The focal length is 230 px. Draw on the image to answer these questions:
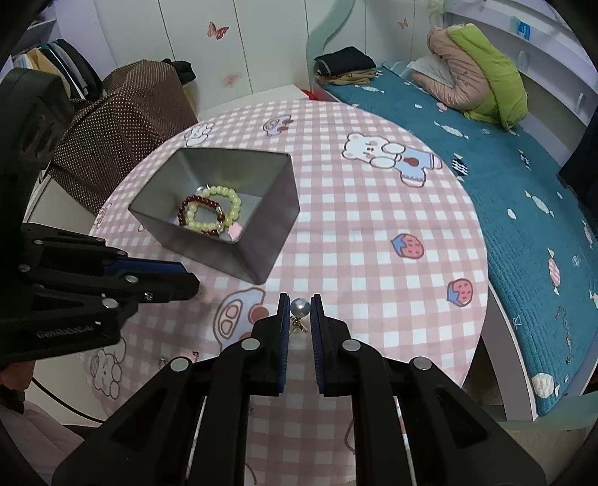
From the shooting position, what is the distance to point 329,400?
0.138m

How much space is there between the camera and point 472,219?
0.657ft

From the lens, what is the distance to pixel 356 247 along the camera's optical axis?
203 mm

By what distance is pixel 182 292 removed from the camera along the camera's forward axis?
0.412 feet

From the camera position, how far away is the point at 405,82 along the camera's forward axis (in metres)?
1.064

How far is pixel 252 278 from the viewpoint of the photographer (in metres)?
0.185

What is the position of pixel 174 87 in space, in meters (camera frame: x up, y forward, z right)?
(0.661, 0.710, -0.525)

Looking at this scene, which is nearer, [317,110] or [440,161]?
[440,161]

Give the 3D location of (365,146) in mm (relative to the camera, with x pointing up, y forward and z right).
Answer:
(129, 281, 90)

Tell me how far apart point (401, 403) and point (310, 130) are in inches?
13.39

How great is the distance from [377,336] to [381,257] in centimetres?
7.0

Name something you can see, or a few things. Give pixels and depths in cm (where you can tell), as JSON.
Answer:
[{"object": "brown dotted bag", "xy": [123, 123], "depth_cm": 48.5}, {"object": "pearl earring", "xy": [300, 307], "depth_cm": 12.7}, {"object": "teal cover", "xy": [523, 209]}]

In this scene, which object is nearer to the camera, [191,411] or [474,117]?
[191,411]

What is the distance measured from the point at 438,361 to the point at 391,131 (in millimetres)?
306

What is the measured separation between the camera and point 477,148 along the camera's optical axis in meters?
0.682

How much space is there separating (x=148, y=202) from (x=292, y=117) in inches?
10.41

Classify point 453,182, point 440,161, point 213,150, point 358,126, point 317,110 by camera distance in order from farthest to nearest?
point 317,110
point 358,126
point 440,161
point 453,182
point 213,150

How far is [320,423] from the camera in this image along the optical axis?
129mm
